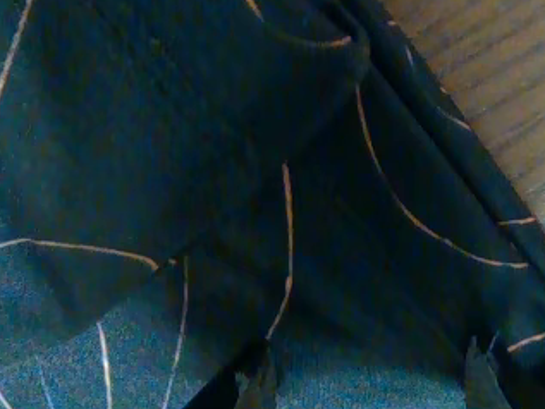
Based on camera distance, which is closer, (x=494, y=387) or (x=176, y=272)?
(x=494, y=387)

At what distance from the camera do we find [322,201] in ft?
0.296

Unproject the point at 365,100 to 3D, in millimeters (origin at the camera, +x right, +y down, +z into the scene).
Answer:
(14, -16, 83)

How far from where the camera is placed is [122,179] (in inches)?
3.81

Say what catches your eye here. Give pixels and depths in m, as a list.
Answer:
- fabric (148, 95): 0.092 m

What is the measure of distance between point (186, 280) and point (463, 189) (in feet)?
0.163

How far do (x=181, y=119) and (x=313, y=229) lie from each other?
27 mm

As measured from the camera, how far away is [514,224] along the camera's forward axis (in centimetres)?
8.4

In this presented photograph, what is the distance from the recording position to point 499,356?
0.263ft

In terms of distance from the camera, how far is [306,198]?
0.091 meters

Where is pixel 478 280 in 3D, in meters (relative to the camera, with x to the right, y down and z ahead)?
(0.034, 0.013, 0.088)

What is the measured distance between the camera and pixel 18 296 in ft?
0.355

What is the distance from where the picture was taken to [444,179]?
0.084 m

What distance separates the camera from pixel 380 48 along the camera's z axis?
81mm

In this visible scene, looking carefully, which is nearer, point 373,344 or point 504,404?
point 504,404

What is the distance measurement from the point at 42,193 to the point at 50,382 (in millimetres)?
38

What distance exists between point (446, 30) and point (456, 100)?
1.1 centimetres
